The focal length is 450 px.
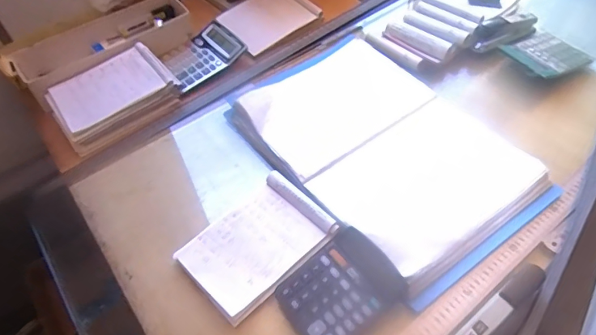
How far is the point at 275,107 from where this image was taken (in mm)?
799

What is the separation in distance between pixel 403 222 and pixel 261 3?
674mm

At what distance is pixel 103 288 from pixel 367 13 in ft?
3.448

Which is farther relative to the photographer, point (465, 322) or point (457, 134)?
point (457, 134)

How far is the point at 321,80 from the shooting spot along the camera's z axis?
858 millimetres

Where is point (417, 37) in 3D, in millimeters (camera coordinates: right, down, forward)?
(242, -265, 905)

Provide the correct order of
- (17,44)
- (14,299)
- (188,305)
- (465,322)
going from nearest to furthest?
1. (465,322)
2. (188,305)
3. (17,44)
4. (14,299)

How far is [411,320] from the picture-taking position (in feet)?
1.885

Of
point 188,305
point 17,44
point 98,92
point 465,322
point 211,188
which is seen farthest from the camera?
point 17,44

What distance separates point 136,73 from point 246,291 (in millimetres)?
514

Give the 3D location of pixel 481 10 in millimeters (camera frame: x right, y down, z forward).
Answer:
(412, -353, 1003)

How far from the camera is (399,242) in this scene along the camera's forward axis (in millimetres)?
627

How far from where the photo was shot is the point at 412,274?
583 millimetres

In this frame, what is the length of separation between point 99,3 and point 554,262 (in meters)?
1.018

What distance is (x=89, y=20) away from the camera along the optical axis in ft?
3.284

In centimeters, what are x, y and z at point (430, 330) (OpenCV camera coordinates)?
(16.8, 20.6, 56.4)

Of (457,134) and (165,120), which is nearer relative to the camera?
(457,134)

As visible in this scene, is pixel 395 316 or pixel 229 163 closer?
pixel 395 316

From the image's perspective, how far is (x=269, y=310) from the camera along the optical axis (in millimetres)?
608

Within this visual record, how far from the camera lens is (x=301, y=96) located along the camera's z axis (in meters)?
0.827

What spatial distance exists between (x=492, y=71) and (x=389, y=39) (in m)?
0.224

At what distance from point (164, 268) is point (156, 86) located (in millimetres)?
374

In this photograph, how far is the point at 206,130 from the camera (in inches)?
32.46
